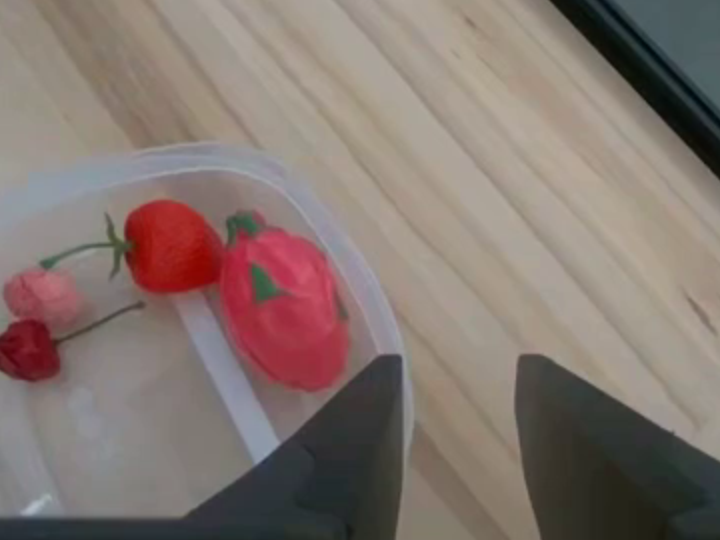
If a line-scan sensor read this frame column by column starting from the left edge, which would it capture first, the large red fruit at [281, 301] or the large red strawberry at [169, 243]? The large red strawberry
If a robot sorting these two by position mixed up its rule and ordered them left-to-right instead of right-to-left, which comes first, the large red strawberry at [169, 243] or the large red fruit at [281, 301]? The large red strawberry
